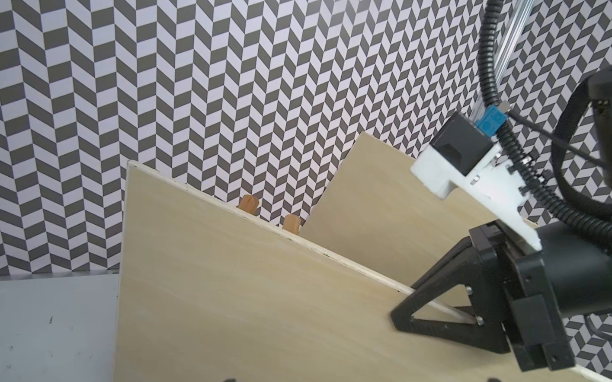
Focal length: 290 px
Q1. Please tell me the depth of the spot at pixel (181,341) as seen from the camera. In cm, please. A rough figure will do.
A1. I'd estimate 28 cm.

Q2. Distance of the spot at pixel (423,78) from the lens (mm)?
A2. About 706 mm from the camera.

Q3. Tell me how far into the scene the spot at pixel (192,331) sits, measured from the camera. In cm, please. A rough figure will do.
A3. Somewhere near 27 cm.

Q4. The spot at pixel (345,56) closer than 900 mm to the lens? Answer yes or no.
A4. yes

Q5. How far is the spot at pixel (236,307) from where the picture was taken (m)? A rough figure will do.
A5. 0.25 m.

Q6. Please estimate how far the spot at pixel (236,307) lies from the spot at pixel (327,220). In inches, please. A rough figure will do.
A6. They're about 14 in apart.

